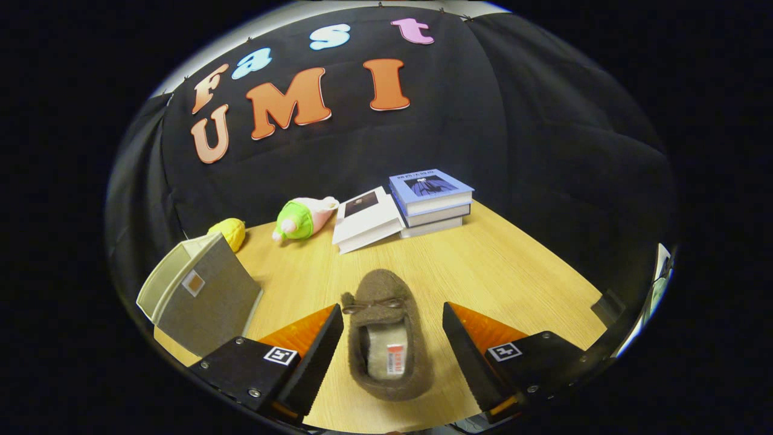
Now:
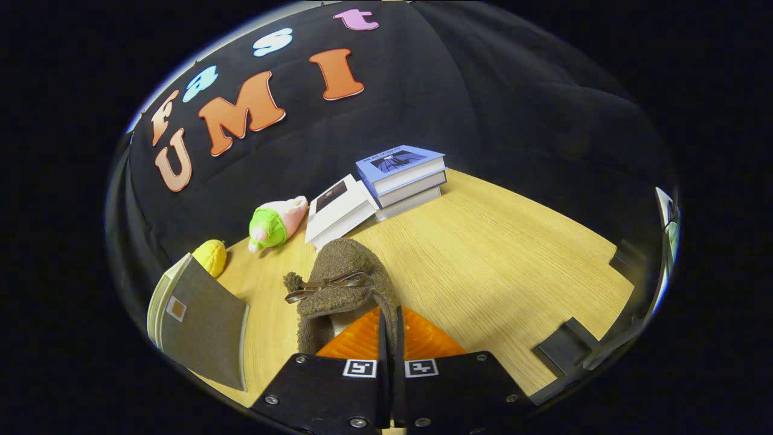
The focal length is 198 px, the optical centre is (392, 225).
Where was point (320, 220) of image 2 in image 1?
[349, 226]
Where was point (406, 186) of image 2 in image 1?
[434, 212]
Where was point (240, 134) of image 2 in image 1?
[284, 124]
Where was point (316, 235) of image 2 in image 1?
[344, 240]
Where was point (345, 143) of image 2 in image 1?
[381, 154]
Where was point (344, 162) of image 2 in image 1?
[377, 173]
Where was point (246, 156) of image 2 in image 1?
[285, 146]
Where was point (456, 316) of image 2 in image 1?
hidden
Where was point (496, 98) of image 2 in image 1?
[531, 136]
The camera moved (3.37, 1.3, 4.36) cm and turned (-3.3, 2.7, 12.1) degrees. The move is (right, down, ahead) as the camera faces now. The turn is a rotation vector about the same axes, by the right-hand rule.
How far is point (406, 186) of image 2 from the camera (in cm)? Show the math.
Match in image 1: (434, 212)
Lens distortion: small
With the camera's turn undone = (434, 212) rotated by (3.3, -2.7, -12.1) degrees = (420, 193)
Shift in x = 420 - 406 = 14 px
Pixels from centre = 420 - 392 = 28 px
Depth = (focal length * move right - pixels from centre * move ahead) / shift = (198 * 3.37 - 28 * 4.36) / 14 = (667.26 - 122.08) / 14 = 545.18 / 14 = 38.9 cm
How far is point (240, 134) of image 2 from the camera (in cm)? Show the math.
Match in image 1: (284, 124)
Lens distortion: too large to triangulate
Estimated depth ~ 51.3 cm
